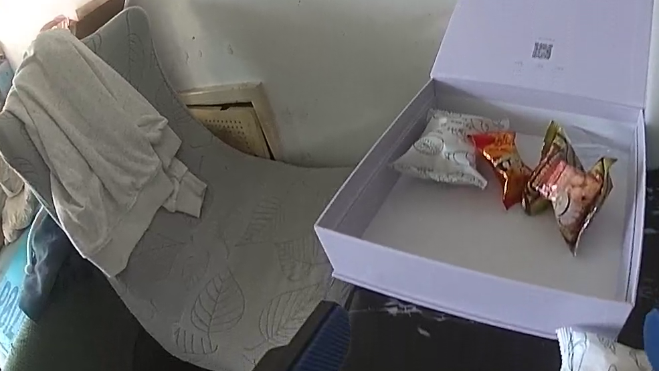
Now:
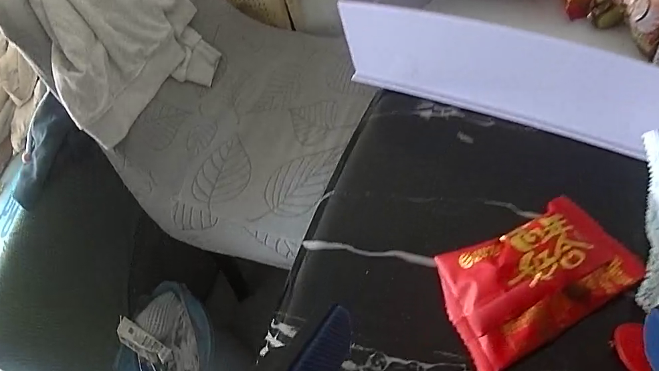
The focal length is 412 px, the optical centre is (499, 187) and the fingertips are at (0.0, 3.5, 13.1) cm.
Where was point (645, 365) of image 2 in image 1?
out of view
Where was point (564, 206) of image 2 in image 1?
out of view
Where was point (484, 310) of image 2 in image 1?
out of view
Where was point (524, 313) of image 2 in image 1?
out of view
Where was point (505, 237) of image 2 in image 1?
out of view
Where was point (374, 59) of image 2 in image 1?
[350, 268]
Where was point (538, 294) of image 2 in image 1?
out of view
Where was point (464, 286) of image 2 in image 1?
out of view
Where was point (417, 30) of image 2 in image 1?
[381, 257]
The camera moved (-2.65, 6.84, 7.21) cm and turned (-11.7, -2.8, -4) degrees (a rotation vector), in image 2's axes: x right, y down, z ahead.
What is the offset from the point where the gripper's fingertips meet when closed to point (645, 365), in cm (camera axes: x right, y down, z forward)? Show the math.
Same point in image 1: out of view, so can't triangulate
Depth by eye ~ 14.7 cm
Right of the camera ~ 5.9 cm
Down from the camera ~ 7.2 cm
From the fingertips = (right, down, depth) - fingertips = (5.9, 7.2, 14.7) - (0.0, 3.5, 13.1) = (5.9, 3.7, 1.6) cm
Between the fingers? no
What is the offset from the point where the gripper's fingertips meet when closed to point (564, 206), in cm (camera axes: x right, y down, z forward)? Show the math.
Same point in image 1: out of view, so can't triangulate
Depth by eye ~ 18.5 cm
Right of the camera = (x - centre x) * depth / focal length = (564 - 499) * 18.5 / 412 = 2.9 cm
Down from the camera = (y - centre y) * depth / focal length = (206 - 187) * 18.5 / 412 = 0.9 cm
From the fingertips = (right, down, depth) - fingertips = (2.9, 0.9, 18.5) - (0.0, 3.5, 13.1) = (2.9, -2.6, 5.4) cm
Between the fingers? no
